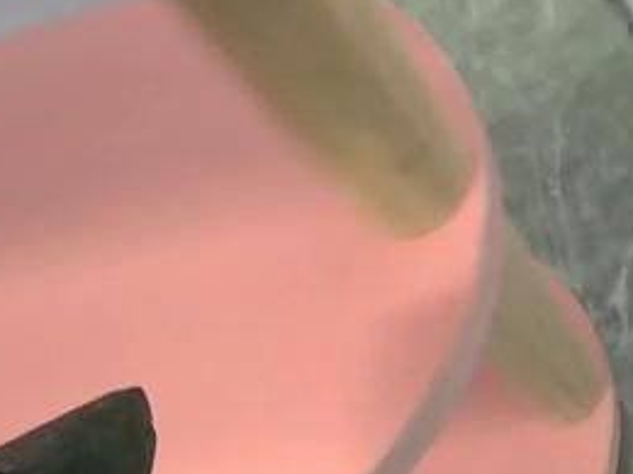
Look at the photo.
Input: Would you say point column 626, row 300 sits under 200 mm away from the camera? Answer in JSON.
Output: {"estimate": false}
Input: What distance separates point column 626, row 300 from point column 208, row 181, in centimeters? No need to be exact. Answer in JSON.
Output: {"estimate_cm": 21}
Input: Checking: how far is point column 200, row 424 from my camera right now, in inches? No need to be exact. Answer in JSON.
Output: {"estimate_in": 9}
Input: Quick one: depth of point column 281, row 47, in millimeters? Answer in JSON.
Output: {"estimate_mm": 164}
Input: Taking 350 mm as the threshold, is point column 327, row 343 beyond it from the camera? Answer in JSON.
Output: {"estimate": false}
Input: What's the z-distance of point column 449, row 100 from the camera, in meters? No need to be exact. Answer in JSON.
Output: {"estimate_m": 0.21}
